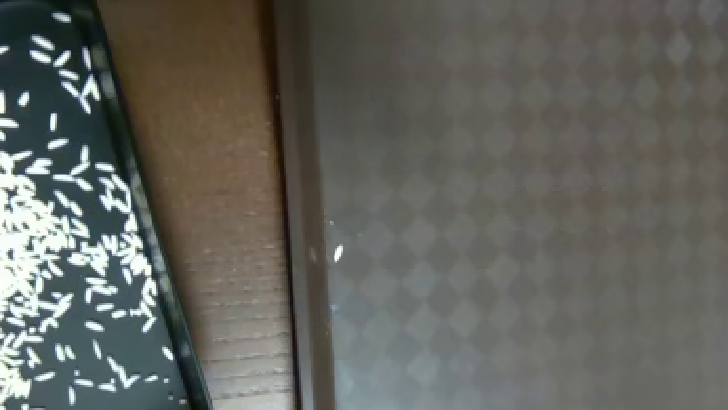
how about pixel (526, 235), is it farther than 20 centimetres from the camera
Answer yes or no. Yes
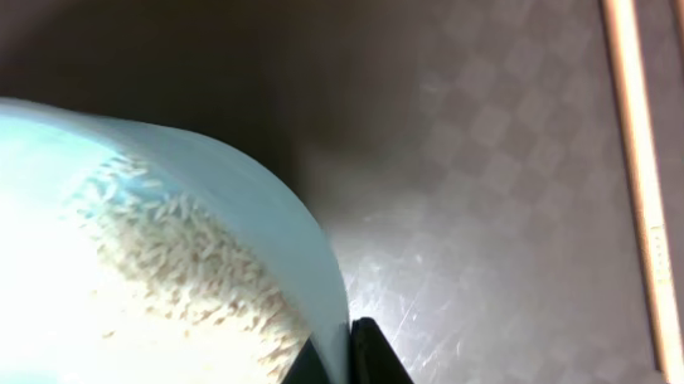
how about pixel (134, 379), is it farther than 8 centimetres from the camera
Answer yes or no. Yes
